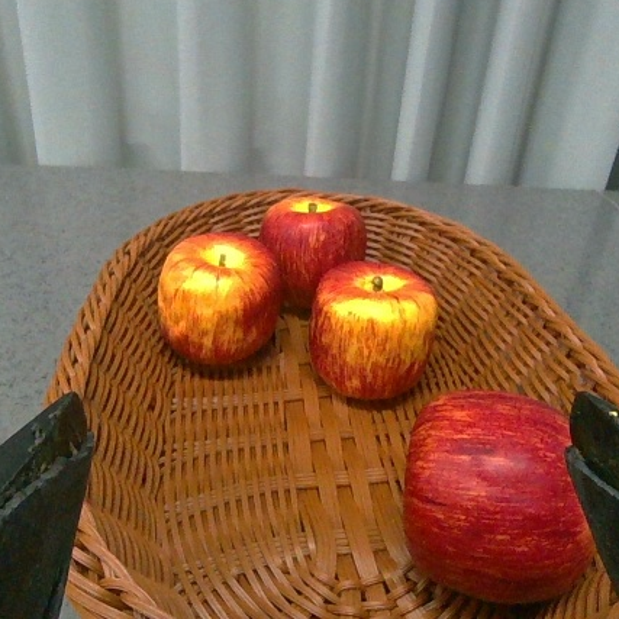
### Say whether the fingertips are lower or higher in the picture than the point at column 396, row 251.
Lower.

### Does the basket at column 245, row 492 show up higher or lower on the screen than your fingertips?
Lower.

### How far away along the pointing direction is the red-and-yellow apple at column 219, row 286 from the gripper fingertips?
17.5 cm.

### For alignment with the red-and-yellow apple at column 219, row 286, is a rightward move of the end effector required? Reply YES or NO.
NO.

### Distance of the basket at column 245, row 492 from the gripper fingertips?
17.0 cm.

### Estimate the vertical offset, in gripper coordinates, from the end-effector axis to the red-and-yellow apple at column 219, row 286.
Down 8.0 cm.

